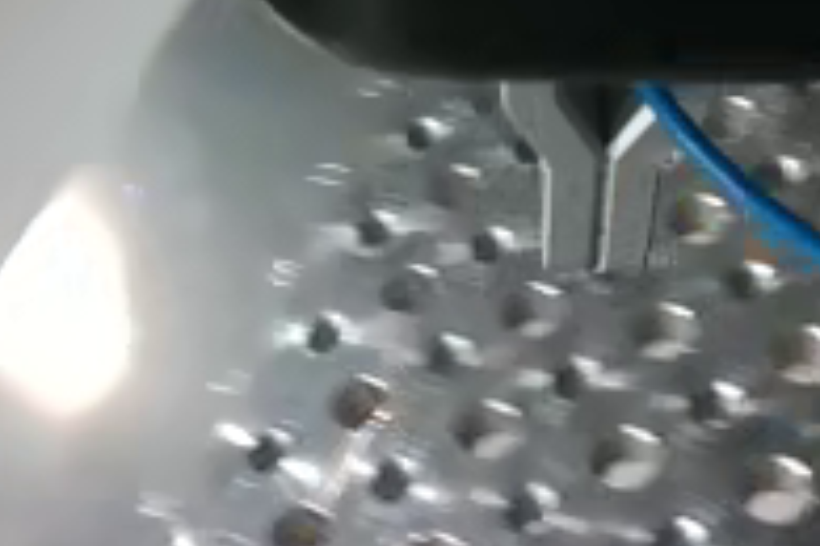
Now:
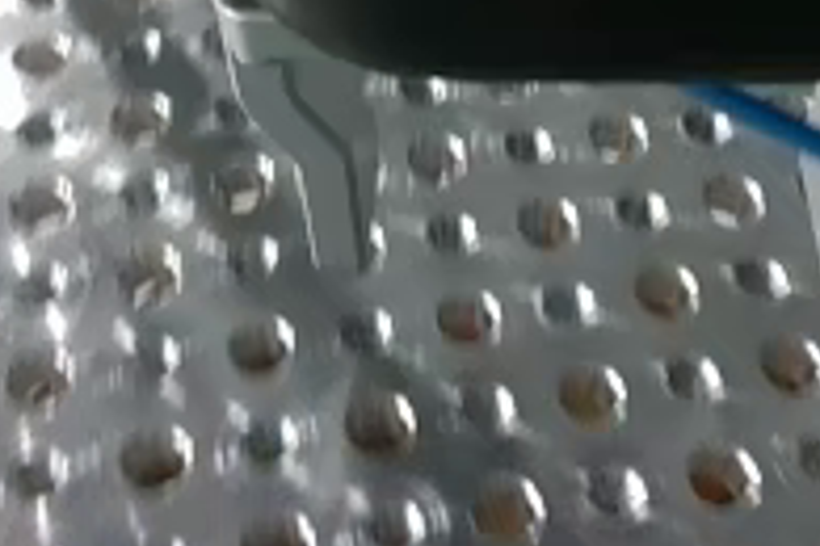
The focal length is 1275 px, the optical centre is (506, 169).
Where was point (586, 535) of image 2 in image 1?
out of view
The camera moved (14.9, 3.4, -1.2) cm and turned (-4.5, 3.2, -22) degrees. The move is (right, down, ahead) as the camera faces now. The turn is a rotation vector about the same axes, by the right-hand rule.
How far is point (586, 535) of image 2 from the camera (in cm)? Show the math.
Match in image 1: out of view, so can't triangulate
Depth ≈ 16.0 cm
